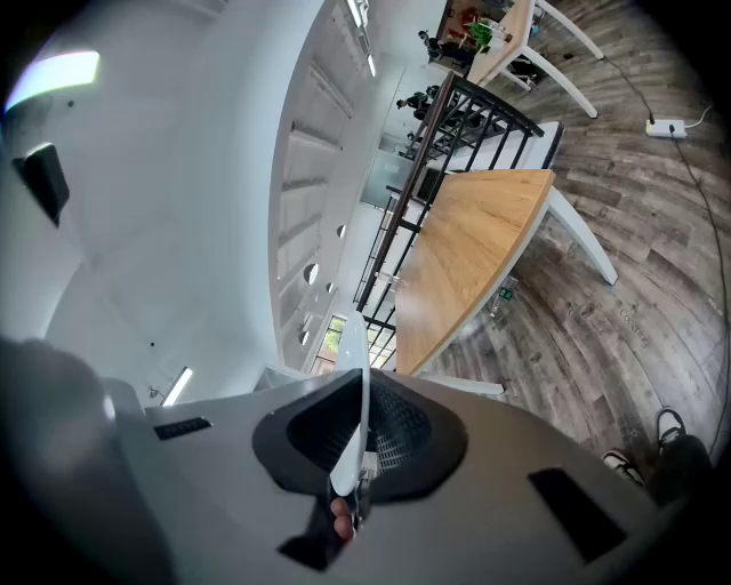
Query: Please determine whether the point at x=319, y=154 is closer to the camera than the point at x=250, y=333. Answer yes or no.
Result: No.
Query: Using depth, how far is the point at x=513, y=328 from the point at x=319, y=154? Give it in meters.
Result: Roughly 5.5 m.
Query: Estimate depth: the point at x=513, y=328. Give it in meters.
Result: Roughly 0.9 m.
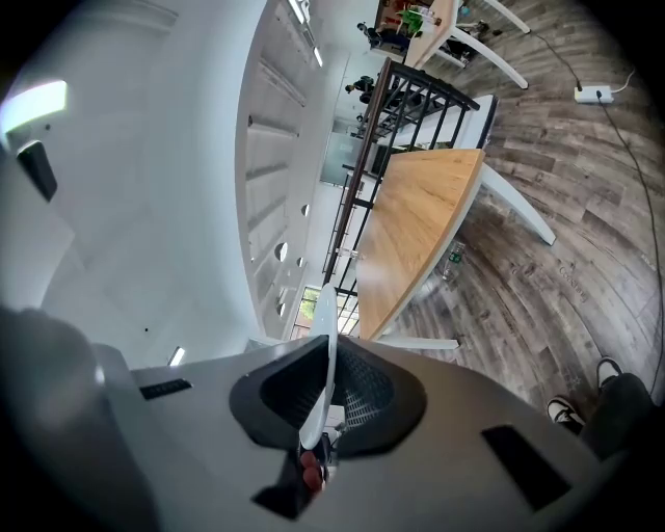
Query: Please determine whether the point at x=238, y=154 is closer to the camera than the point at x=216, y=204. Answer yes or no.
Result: Yes.
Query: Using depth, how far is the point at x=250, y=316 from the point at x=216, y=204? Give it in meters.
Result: Roughly 2.2 m.
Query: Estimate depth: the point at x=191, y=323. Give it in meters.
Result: Roughly 1.9 m.
